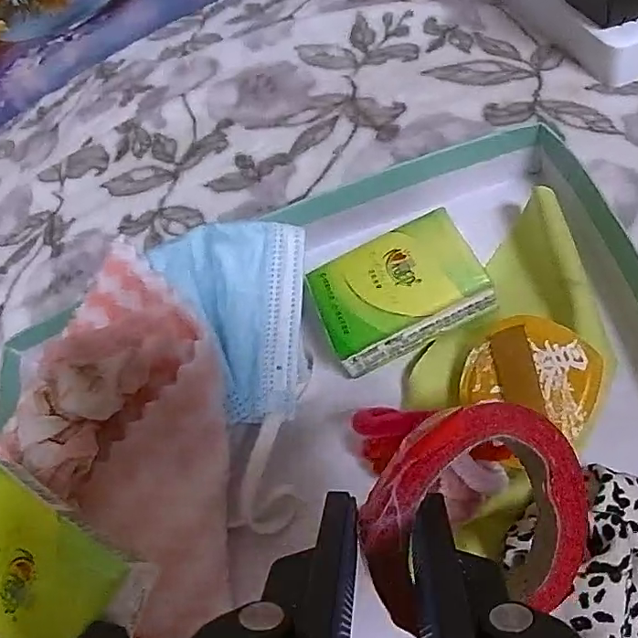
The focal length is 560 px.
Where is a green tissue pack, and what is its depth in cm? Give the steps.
Location: (404, 288)
Opposite edges: (324, 330), (472, 252)
Apparent span = sqrt((472 - 324)^2 + (330 - 252)^2) = 167 px
Physical span: about 6.2 cm
Depth = focal length * physical span / apparent span = 560 * 6.2 / 167 = 20.8 cm
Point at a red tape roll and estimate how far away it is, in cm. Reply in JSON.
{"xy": [541, 585], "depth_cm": 11.8}
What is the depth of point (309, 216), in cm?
23.9
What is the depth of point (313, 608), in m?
0.08
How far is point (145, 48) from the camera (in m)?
0.39
